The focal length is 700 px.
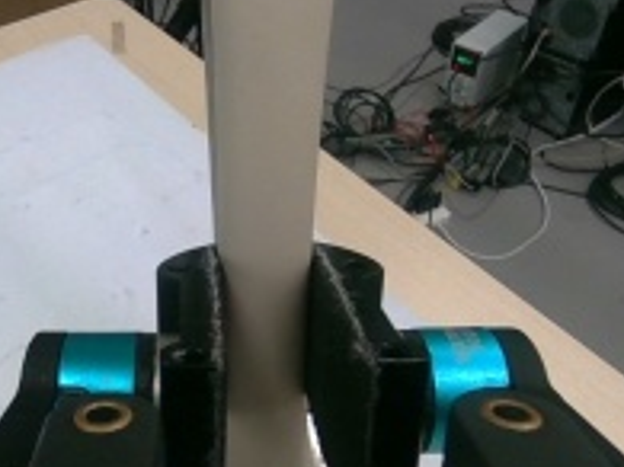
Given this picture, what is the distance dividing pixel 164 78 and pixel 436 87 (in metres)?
1.30

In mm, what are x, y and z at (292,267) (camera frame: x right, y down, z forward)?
(-3, 5, 99)

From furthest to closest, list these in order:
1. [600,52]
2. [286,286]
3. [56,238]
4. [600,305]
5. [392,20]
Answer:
[392,20] > [600,52] > [600,305] > [56,238] > [286,286]

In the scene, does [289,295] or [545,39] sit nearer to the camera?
[289,295]

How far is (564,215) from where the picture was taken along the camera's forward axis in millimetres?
1506

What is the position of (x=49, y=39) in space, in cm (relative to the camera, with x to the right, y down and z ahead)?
(-25.8, -19.1, 66.4)

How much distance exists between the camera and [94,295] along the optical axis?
409 mm

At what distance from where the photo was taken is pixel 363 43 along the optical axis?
1.97 metres

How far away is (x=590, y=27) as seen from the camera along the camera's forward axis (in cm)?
150.8

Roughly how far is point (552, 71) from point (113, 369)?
166.4 cm

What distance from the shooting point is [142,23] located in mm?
698

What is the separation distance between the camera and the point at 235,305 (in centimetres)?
10.0

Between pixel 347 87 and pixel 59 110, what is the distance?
4.327 feet

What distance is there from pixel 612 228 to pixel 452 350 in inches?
59.47

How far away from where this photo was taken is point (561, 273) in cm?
138.8

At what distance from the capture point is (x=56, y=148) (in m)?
0.52

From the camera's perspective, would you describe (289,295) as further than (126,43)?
No

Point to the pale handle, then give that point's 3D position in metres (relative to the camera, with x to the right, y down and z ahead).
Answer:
(267, 139), at (-0.006, -0.012, 0.092)
